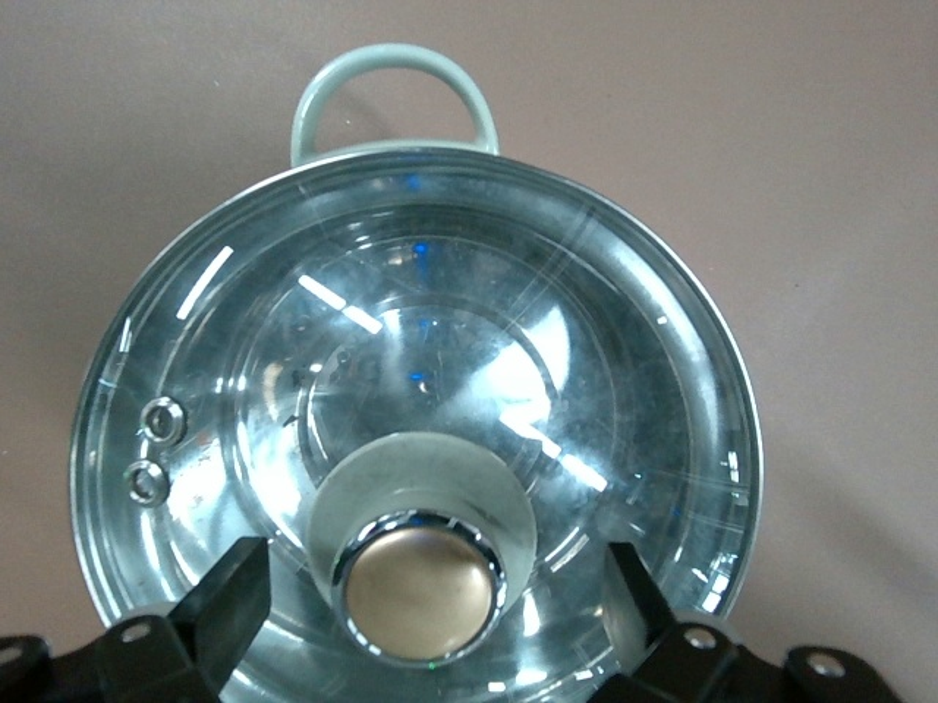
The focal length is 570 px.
how far in front of the tool tip is the lid at <438, 339>, along the approach
Answer:
About 3.4 cm
Robot, how far are your fingertips from the copper knob at <421, 582>?
Answer:
About 2.6 cm
